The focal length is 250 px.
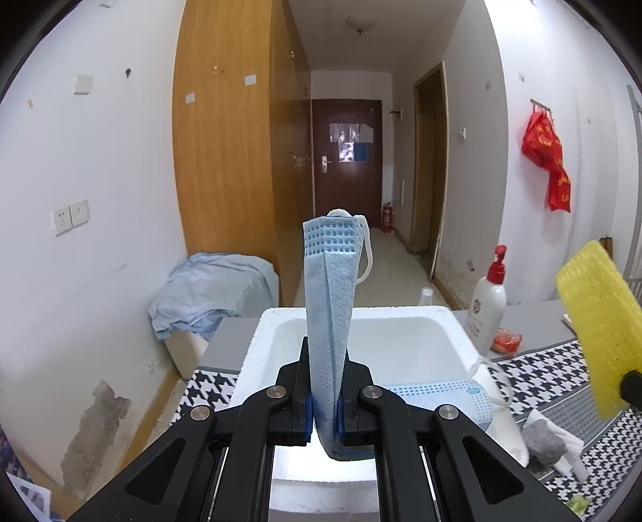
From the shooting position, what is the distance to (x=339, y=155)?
3.33m

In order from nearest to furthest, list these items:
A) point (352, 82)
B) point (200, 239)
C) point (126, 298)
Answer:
point (126, 298) → point (200, 239) → point (352, 82)

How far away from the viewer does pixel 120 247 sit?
79.0 centimetres

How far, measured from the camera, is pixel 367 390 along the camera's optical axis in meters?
0.08

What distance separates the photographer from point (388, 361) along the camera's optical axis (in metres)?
0.22

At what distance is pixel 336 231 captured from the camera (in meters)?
0.08

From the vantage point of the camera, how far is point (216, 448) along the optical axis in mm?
63

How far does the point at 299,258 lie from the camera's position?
2.18 meters

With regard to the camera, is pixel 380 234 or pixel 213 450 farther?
pixel 380 234

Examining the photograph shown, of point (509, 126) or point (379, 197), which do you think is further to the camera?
point (379, 197)

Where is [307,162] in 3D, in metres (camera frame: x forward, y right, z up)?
(2.898, -0.197, 1.477)

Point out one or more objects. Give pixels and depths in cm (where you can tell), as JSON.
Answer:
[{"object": "white foam box", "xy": [401, 333], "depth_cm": 21.7}, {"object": "folded blue face mask", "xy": [331, 297], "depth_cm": 8.1}, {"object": "net", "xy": [598, 321]}]

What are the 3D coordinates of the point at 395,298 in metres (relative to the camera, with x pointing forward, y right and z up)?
(1.948, 0.585, -0.158)

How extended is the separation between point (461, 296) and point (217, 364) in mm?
1739

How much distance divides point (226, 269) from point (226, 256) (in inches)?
4.70

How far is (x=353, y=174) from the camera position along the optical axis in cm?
344.4

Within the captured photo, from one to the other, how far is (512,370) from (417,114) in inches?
105.88

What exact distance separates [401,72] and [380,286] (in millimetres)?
2795
